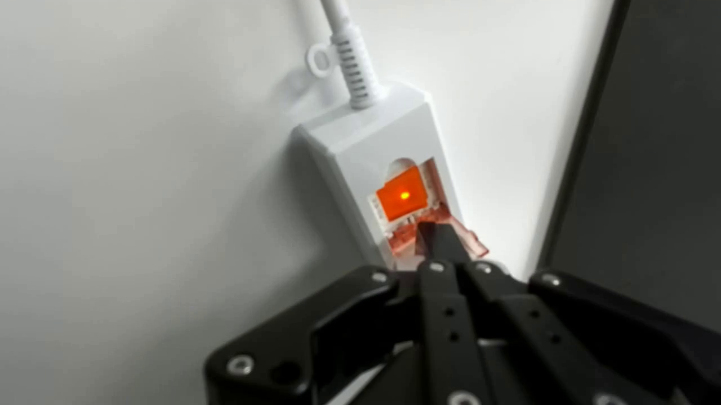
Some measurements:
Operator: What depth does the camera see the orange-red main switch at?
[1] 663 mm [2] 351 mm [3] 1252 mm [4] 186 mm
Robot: 4
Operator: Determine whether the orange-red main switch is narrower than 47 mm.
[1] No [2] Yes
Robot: 2
